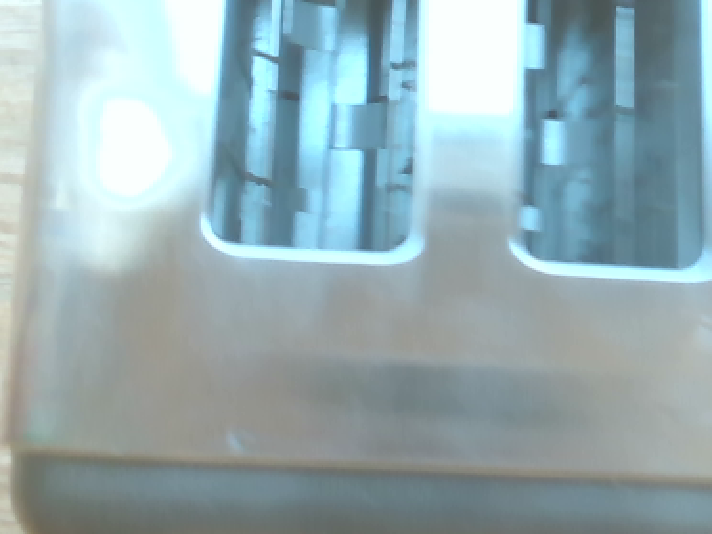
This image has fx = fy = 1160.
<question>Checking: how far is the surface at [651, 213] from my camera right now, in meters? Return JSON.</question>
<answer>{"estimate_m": 0.241}</answer>
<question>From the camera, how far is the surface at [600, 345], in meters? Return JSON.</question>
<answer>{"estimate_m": 0.208}</answer>
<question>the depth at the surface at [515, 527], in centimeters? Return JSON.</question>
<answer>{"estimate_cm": 20.9}</answer>
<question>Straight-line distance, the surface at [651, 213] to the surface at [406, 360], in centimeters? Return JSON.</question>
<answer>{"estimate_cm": 6.9}</answer>
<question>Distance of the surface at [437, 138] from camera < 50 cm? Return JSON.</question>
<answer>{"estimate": true}</answer>
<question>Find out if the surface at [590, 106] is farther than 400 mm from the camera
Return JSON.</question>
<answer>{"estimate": false}</answer>
